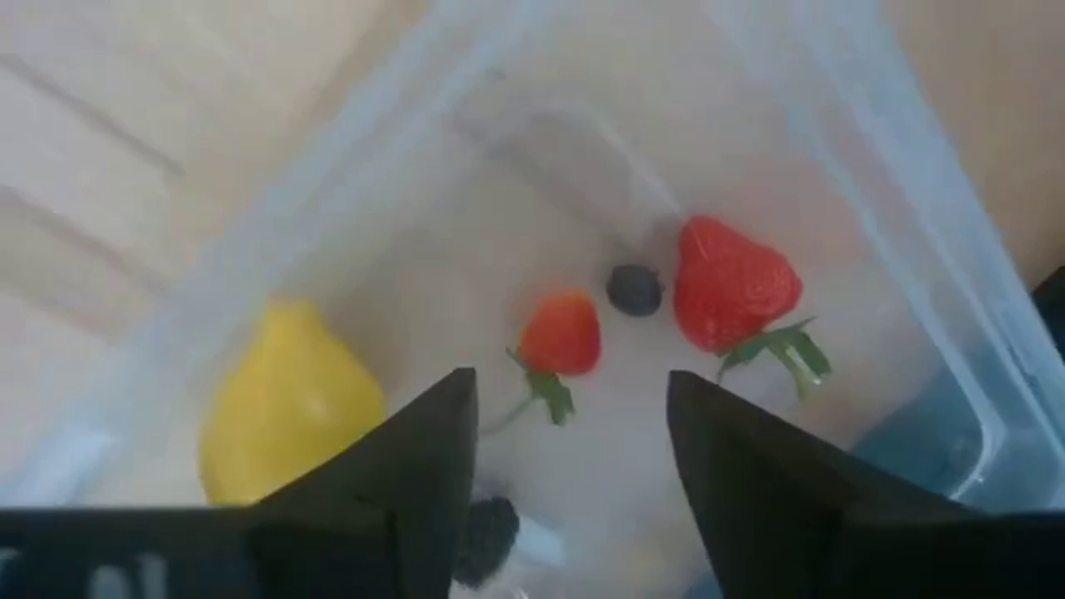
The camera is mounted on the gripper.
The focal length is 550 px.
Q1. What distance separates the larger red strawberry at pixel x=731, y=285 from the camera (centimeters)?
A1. 13.1 centimeters

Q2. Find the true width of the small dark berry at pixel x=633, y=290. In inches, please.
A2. 0.6 inches

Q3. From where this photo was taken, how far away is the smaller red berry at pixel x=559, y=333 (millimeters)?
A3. 151 millimeters

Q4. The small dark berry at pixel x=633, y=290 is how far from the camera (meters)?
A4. 0.152 meters

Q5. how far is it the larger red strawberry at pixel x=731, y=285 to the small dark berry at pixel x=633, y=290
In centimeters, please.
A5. 2.9 centimeters

